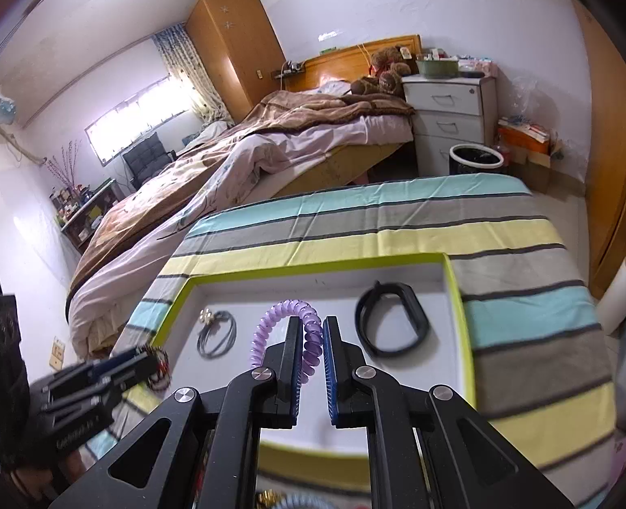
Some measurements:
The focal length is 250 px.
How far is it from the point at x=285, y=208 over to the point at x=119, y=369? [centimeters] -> 31.9 cm
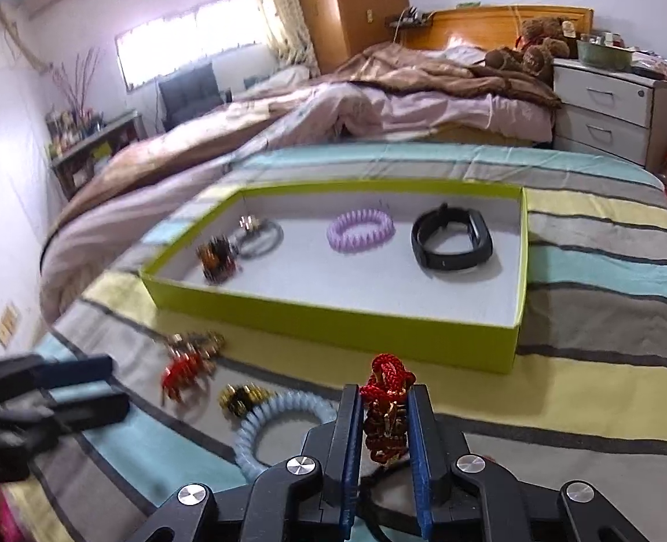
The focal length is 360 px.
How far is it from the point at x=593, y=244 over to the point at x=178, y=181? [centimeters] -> 79.7 cm
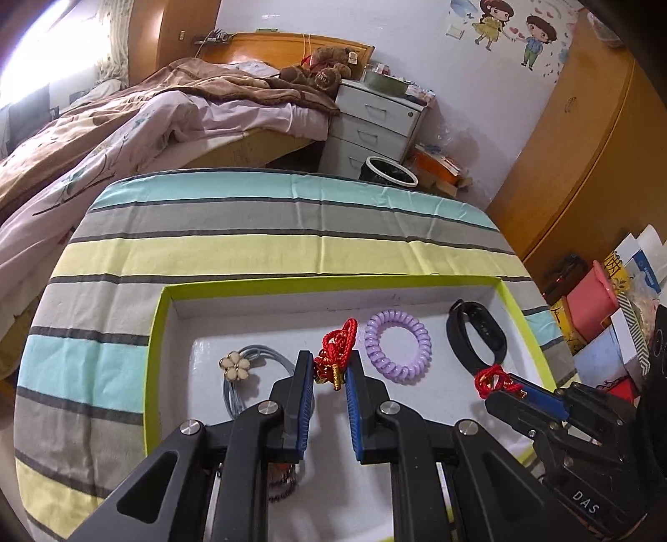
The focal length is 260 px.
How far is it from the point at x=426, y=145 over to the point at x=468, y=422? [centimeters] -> 158.2 cm
